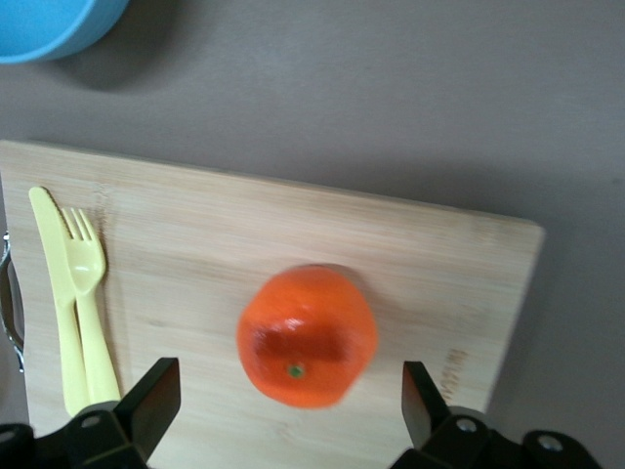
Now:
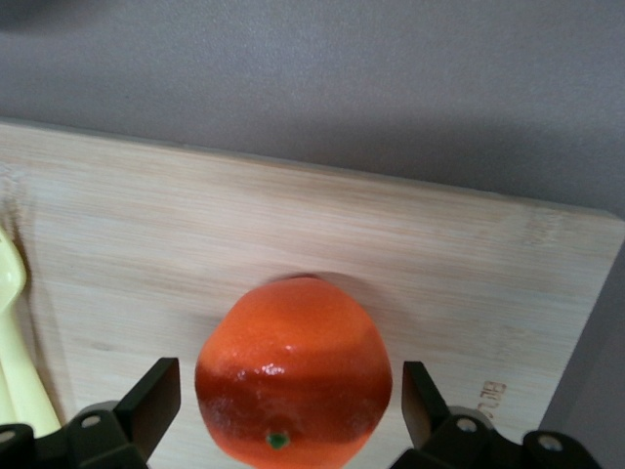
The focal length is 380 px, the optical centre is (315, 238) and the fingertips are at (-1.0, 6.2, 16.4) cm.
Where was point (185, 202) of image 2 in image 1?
[228, 212]
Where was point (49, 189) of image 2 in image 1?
[129, 201]
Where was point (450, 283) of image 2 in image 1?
[420, 272]
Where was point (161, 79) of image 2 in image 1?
[213, 125]
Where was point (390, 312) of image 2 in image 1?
[377, 294]
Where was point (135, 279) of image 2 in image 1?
[187, 270]
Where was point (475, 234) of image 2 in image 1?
[436, 235]
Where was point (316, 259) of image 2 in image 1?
[323, 254]
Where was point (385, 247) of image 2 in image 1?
[373, 245]
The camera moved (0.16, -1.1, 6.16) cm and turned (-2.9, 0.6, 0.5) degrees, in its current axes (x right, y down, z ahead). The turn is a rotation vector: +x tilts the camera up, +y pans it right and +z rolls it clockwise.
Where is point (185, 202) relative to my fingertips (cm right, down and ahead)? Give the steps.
Match in image 1: (228, 212)
Lens distortion: small
Corrected for the turn = (228, 212) rotated by (2.9, -0.6, -0.5) degrees = (223, 193)
Disparity in x = 223 − 185 = 38 px
Pixels from centre = 223 − 315 = -92 px
Depth = (focal length × move right − pixels from centre × move ahead) ÷ disparity = (380 × 0.16 − (-92) × 6.16) ÷ 38 = (60.8 − (-566.72)) ÷ 38 = 627.52 ÷ 38 = 16.5 cm
Right of the camera = (x − centre x) × depth ÷ focal length = (185 − 315) × 16.5 ÷ 380 = -5.6 cm
Down from the camera = (y − centre y) × depth ÷ focal length = (202 − 238) × 16.5 ÷ 380 = -1.6 cm
Offset = (right, down, depth) − fingertips = (-5.6, -1.6, 16.5) − (-1.0, 6.2, 16.4) = (-4.6, -7.8, 0.1) cm
Between the fingers? no
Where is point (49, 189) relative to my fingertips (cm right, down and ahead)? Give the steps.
Match in image 1: (129, 201)
Lens distortion: small
Corrected for the turn = (129, 201) rotated by (2.9, -0.6, -0.5) degrees = (122, 183)
Disparity in x = 122 − 49 = 73 px
Pixels from centre = 122 − 315 = -193 px
Depth = (focal length × move right − pixels from centre × move ahead) ÷ disparity = (380 × 0.16 − (-193) × 6.16) ÷ 73 = (60.8 − (-1188.88)) ÷ 73 = 1249.68 ÷ 73 = 17.1 cm
Right of the camera ≈ -12.1 cm
Down from the camera ≈ -2.3 cm
Offset = (right, down, depth) − fingertips = (-12.1, -2.3, 17.1) − (-1.0, 6.2, 16.4) = (-11.1, -8.5, 0.7) cm
Between the fingers? no
